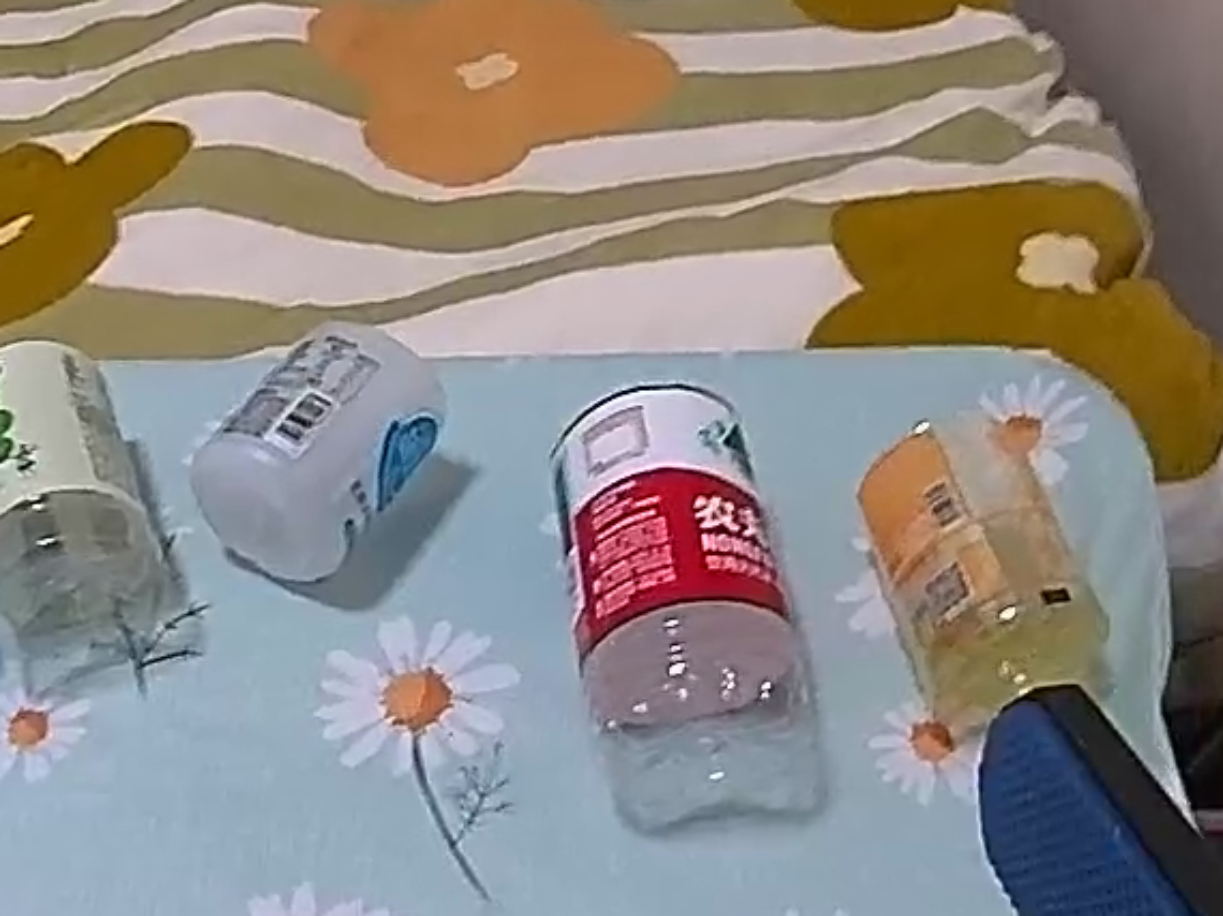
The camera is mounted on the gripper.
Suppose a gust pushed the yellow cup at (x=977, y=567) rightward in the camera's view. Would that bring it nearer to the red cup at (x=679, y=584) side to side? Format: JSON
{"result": "no"}

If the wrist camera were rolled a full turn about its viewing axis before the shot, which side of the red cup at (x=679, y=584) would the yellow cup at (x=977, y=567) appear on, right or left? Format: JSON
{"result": "right"}

